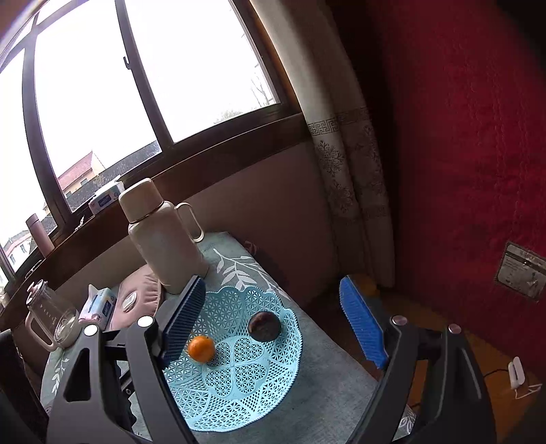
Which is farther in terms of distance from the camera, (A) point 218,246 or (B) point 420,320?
(B) point 420,320

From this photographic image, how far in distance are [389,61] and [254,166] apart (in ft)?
2.184

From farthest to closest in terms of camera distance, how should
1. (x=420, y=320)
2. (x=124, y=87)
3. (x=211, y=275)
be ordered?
1. (x=420, y=320)
2. (x=124, y=87)
3. (x=211, y=275)

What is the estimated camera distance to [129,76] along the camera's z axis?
0.518 metres

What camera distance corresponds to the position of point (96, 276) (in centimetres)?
52.4

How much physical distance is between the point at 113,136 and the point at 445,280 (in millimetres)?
1471

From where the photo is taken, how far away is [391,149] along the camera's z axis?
27.56 inches

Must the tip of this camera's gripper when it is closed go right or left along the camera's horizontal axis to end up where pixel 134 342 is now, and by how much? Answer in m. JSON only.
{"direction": "left", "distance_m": 0.053}

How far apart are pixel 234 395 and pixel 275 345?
0.290 feet

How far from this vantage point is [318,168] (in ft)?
2.822

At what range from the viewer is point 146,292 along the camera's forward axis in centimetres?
38.4

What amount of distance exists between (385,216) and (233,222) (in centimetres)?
61.5

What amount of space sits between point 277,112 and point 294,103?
0.279 ft

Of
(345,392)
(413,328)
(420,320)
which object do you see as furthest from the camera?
(420,320)

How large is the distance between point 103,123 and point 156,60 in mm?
314

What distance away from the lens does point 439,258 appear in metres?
0.669

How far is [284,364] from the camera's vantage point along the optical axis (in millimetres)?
207

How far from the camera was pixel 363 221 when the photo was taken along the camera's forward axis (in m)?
0.834

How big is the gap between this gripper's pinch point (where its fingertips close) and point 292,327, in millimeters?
128

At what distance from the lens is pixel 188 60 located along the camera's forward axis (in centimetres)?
59.8

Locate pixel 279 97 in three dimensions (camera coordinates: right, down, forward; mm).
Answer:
(38, -542, 788)

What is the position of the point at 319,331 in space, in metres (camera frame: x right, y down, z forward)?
(0.066, 0.147, 0.256)

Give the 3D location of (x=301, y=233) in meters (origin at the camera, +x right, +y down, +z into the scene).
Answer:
(0.132, 0.042, 0.896)

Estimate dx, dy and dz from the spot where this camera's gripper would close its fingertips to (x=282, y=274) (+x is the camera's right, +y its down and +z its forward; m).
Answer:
(0.048, 0.182, 0.768)

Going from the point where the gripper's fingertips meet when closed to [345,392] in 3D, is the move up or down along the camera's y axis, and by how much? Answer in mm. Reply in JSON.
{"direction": "down", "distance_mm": 143}

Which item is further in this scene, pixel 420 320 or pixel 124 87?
pixel 420 320

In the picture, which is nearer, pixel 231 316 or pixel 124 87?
pixel 231 316
